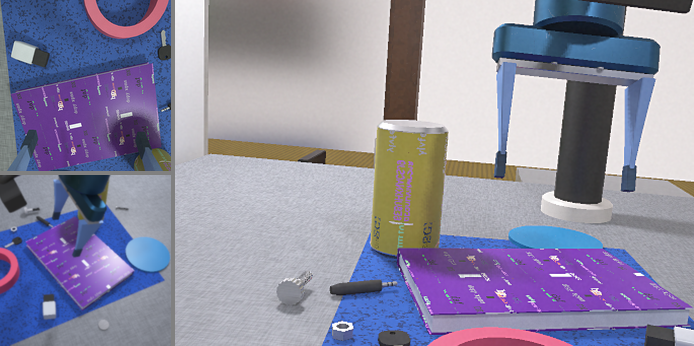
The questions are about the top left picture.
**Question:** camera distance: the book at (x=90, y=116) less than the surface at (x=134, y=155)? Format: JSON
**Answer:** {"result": true}

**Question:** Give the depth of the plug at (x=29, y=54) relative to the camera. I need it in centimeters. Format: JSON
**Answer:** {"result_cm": 19.4}

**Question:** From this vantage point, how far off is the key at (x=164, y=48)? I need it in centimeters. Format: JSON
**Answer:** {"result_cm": 20.8}

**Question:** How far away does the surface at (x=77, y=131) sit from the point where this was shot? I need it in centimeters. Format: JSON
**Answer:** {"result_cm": 22.6}

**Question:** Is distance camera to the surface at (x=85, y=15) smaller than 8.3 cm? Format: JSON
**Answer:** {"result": false}

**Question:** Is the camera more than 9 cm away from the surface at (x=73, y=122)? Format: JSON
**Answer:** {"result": true}

